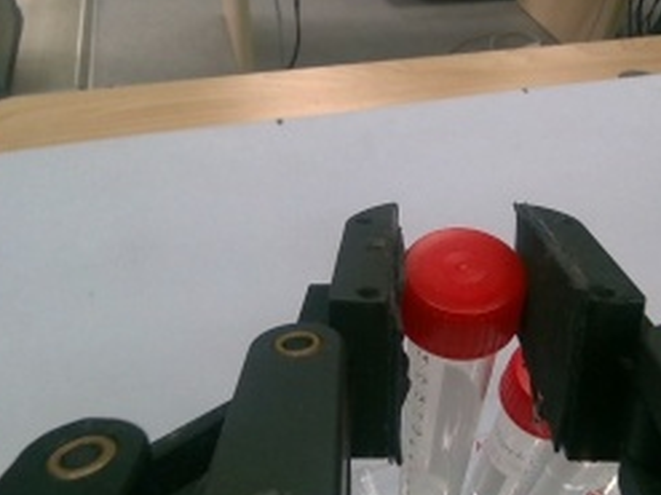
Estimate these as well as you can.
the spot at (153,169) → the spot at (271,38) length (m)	1.669
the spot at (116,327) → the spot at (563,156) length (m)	0.303
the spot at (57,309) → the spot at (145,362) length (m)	0.057
